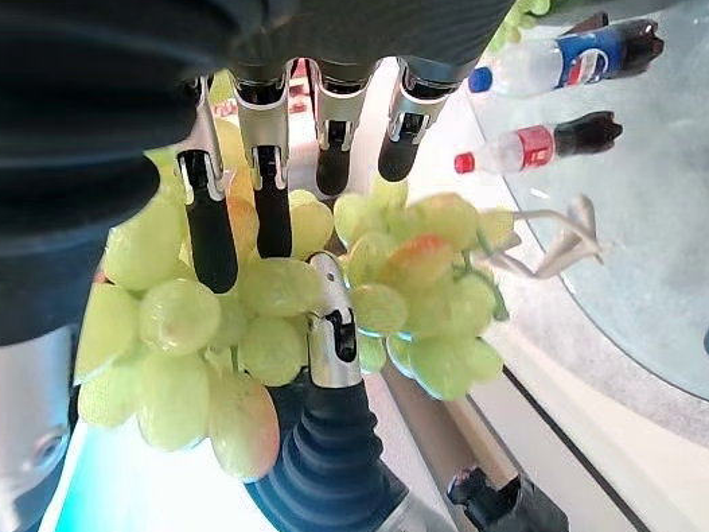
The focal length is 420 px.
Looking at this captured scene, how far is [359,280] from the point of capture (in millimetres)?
177

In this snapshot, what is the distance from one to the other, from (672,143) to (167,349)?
660 millimetres

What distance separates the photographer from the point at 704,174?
553 mm

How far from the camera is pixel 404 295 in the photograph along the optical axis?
17.5 cm

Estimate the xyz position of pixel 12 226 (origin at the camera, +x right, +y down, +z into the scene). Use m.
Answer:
(-0.037, -0.004, 0.043)

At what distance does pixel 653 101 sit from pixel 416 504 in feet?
2.041

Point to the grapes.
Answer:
[297,307]

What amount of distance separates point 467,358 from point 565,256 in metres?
0.633

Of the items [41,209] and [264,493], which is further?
[264,493]

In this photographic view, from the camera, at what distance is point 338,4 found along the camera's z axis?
7.3cm

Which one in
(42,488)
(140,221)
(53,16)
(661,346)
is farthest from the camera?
(661,346)

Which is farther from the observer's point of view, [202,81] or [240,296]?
[240,296]

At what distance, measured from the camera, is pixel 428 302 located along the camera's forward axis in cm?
17.8

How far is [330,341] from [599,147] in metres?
0.616

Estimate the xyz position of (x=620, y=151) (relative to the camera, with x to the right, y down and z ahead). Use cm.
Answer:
(36.7, -15.7, 65.0)

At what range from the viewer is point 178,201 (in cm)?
13.0

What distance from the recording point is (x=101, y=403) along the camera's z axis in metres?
0.124

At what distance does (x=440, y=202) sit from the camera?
196 millimetres
